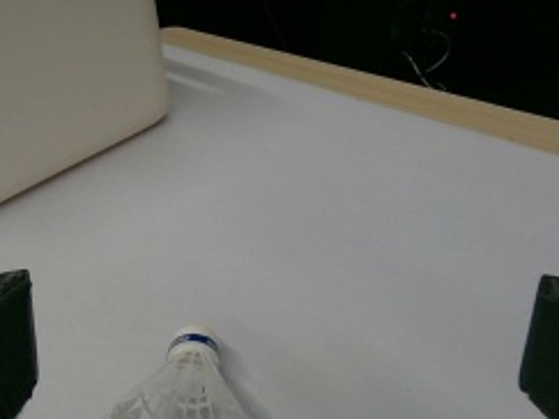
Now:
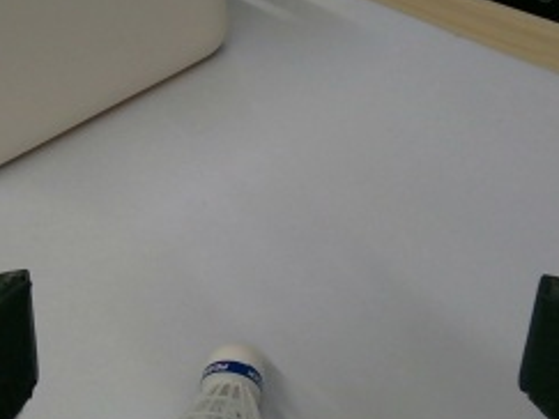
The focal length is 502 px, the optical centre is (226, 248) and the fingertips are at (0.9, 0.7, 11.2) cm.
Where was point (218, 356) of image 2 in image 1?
[180, 333]
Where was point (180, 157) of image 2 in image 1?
[136, 200]
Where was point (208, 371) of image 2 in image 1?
[172, 345]
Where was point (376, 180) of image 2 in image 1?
[307, 206]
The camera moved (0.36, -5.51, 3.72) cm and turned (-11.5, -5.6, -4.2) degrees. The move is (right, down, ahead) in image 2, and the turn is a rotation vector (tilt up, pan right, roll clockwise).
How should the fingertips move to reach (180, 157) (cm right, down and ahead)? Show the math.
In image 1: (136, 200)
Lens distortion: small
With the camera's turn undone = (136, 200) rotated by (11.5, 5.6, 4.2) degrees = (191, 91)
Shift in y = 91 - 157 = -66 px
Pixels from centre = 91 - 248 = -157 px
Depth = (focal length · move down - pixels from centre · move ahead) / shift = (502 · (-5.51) - (-157) · 3.72) / (-66) = (-2766.02 - (-584.04)) / (-66) = -2181.98 / (-66) = 33.1 cm
Right of the camera = (x - centre x) · depth / focal length = (180 - 226) · 33.1 / 502 = -3.0 cm
Down from the camera = (y - centre y) · depth / focal length = (157 - 248) · 33.1 / 502 = -6.0 cm
Offset = (right, down, depth) - fingertips = (-3.0, -6.0, 33.1) - (0.9, 0.7, 11.2) = (-3.9, -6.7, 21.9) cm
Between the fingers? no
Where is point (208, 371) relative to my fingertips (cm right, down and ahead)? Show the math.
In image 1: (172, 345)
Lens distortion: small
With the camera's turn undone = (172, 345) rotated by (11.5, 5.6, 4.2) degrees = (219, 240)
Shift in y = 240 - 371 = -131 px
Pixels from centre = 240 - 248 = -8 px
Depth = (focal length · move down - pixels from centre · move ahead) / shift = (502 · (-5.51) - (-8) · 3.72) / (-131) = (-2766.02 - (-29.76)) / (-131) = -2736.26 / (-131) = 20.9 cm
Right of the camera = (x - centre x) · depth / focal length = (208 - 226) · 20.9 / 502 = -0.7 cm
Down from the camera = (y - centre y) · depth / focal length = (371 - 248) · 20.9 / 502 = 5.1 cm
Offset = (right, down, depth) - fingertips = (-0.7, 5.1, 20.9) - (0.9, 0.7, 11.2) = (-1.6, 4.4, 9.7) cm
Between the fingers? no
